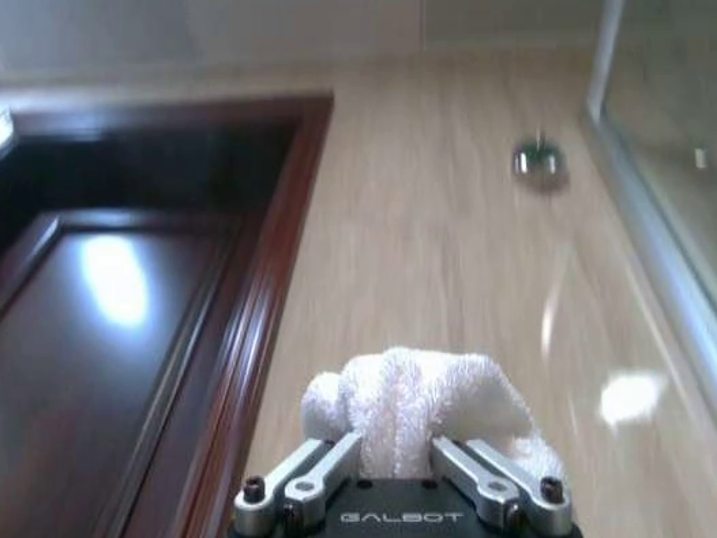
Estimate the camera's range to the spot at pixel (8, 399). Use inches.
About 29.5 inches
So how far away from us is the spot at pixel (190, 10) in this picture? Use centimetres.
About 122.9 centimetres
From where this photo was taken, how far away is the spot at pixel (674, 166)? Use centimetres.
About 66.2 centimetres
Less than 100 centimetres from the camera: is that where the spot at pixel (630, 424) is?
Yes
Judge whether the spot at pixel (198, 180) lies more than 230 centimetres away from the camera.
No
